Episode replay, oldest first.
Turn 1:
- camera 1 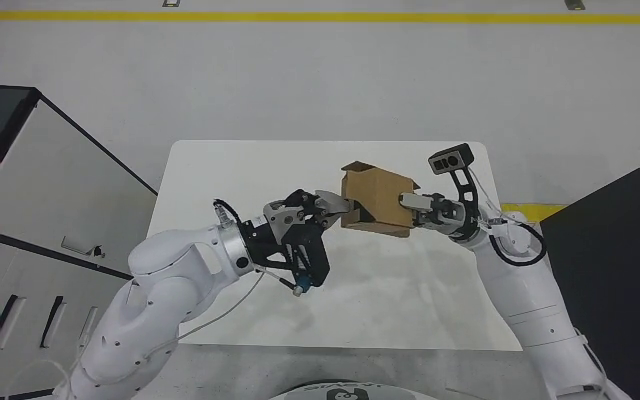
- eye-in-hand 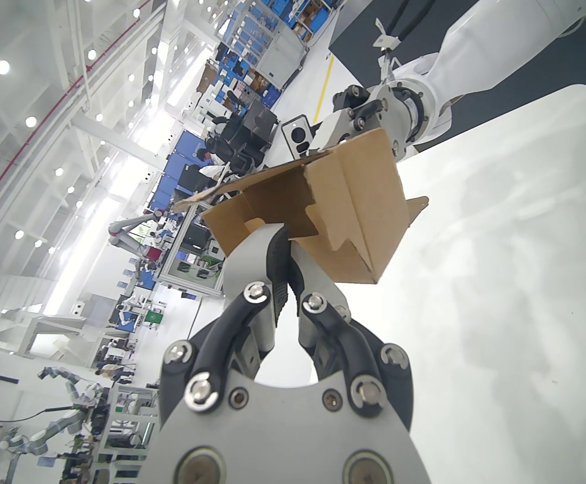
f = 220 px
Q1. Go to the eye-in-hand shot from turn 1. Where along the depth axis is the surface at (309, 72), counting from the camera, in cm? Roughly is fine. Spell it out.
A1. Four hundred twenty-nine centimetres

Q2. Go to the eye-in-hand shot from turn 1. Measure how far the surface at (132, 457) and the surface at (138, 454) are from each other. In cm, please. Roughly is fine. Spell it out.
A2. Seventeen centimetres

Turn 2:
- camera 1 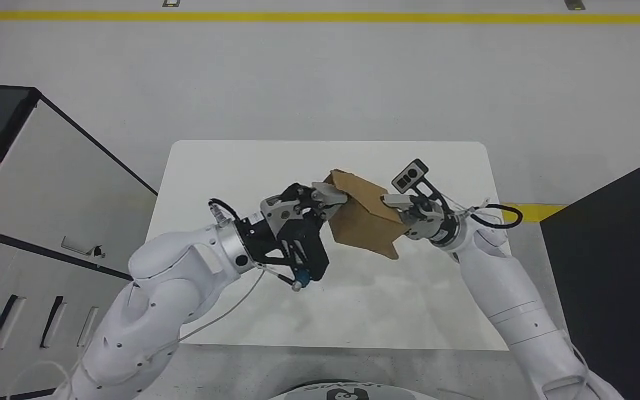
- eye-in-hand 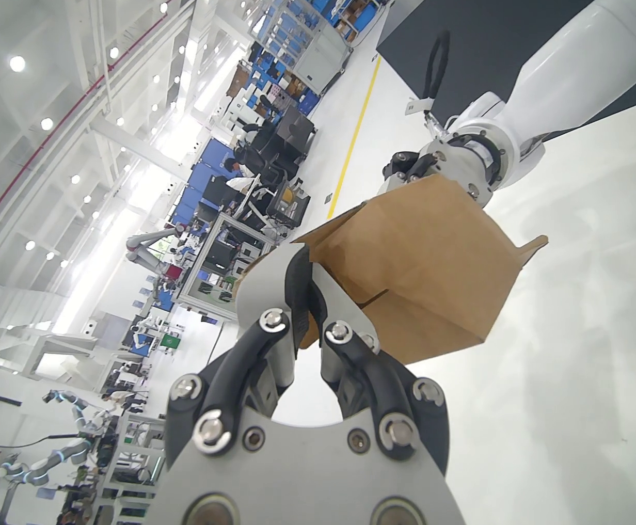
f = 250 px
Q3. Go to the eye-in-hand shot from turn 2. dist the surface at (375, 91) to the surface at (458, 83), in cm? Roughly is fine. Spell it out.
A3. Two hundred seventy-three centimetres

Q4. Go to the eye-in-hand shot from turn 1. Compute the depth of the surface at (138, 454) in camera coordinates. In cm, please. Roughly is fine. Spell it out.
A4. Two hundred sixty-seven centimetres

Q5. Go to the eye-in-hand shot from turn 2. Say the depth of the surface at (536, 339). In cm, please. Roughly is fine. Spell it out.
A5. Thirty-six centimetres

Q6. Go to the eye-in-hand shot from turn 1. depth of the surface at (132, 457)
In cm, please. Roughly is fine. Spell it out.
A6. Two hundred seventy-one centimetres

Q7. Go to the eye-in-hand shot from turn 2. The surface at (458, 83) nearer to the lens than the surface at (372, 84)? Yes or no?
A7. Yes

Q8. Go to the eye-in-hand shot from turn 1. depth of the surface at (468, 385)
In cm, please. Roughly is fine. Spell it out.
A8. Thirty-three centimetres

